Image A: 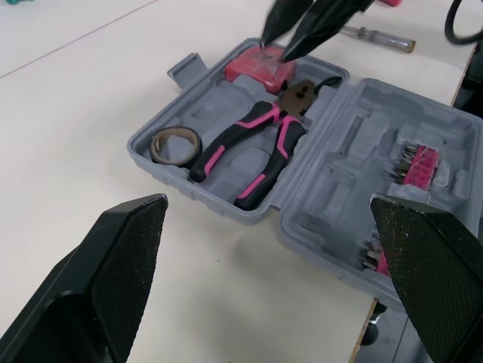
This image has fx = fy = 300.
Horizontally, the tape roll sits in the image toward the left.
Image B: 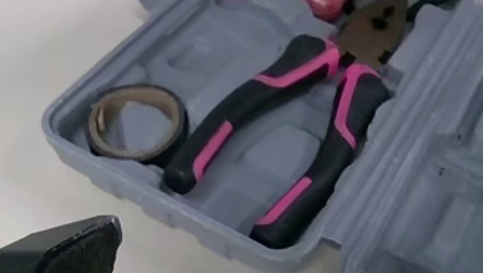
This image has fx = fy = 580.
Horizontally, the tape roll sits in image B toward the left.
